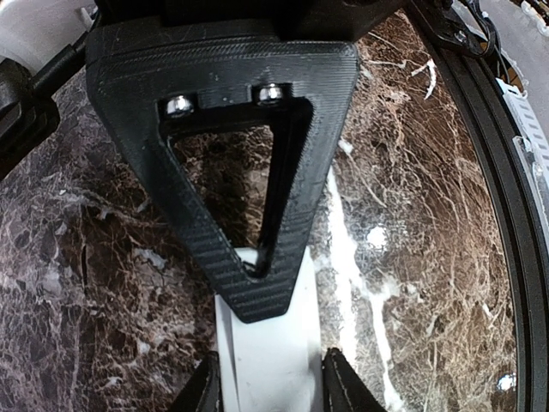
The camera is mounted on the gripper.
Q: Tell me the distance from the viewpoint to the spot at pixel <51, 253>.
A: 10.8 cm.
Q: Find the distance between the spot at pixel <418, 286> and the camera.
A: 12.5 cm.
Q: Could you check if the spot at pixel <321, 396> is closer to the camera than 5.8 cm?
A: No.
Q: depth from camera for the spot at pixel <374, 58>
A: 18.0 cm.
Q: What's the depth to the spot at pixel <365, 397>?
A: 6.1 cm.
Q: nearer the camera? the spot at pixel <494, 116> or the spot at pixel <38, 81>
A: The spot at pixel <38, 81>.
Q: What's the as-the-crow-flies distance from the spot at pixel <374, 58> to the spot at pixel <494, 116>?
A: 11.4 cm.
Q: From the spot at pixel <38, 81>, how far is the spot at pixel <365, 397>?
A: 12.5 cm.
